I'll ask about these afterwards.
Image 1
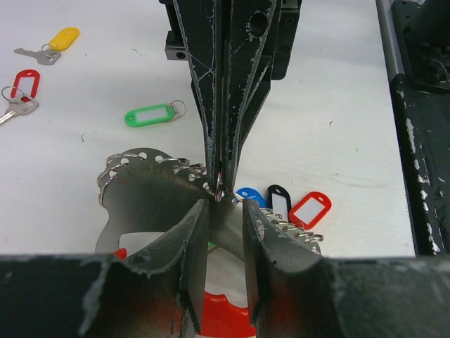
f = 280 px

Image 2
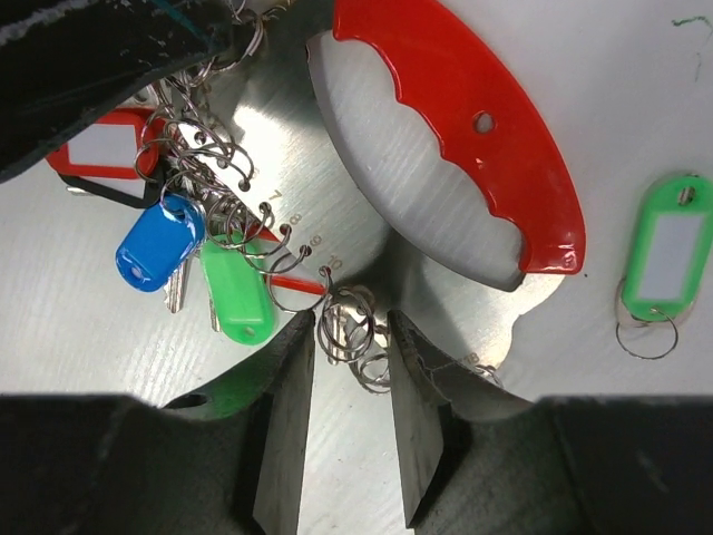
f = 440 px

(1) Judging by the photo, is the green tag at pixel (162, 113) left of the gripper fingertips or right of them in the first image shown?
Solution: left
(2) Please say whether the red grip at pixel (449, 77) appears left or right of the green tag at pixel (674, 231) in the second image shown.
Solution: left
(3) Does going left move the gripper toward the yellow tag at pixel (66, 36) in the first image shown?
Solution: yes
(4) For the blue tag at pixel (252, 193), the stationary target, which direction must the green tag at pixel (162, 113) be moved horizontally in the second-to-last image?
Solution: right
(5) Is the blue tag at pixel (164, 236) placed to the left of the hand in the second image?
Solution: yes
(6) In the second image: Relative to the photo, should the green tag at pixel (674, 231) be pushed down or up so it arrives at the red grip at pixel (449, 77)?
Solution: up
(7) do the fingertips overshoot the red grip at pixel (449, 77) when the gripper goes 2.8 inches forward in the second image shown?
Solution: yes
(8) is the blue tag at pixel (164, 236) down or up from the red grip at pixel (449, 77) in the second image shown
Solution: down
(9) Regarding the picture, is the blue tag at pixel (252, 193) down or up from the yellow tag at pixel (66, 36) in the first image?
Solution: down
